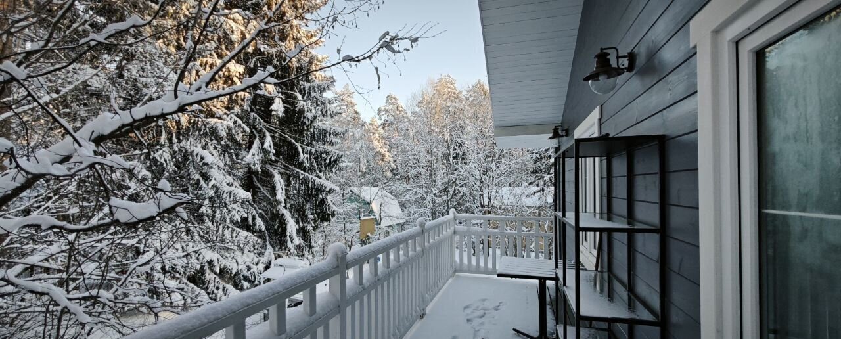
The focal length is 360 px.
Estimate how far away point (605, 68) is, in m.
1.921
